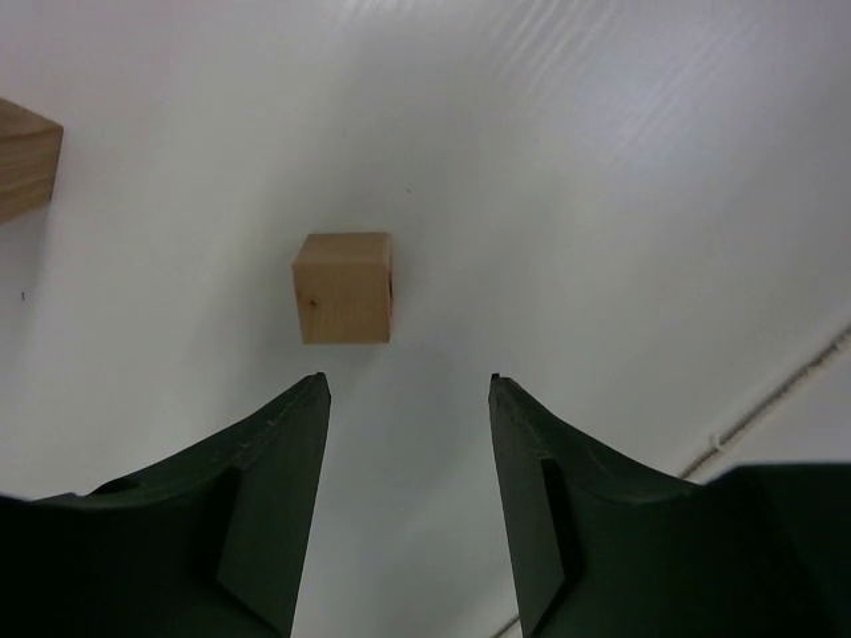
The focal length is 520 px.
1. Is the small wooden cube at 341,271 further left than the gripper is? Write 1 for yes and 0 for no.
1
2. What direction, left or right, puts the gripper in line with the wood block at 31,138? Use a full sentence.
In this image, the wood block at 31,138 sits on the gripper's left.
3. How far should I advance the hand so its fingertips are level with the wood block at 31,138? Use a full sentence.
The along-axis distance from the fingertips to the wood block at 31,138 works out to 0.061 meters.
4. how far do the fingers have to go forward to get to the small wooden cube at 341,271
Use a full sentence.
The approach depth from the fingertips to the small wooden cube at 341,271 is about 0.034 meters.
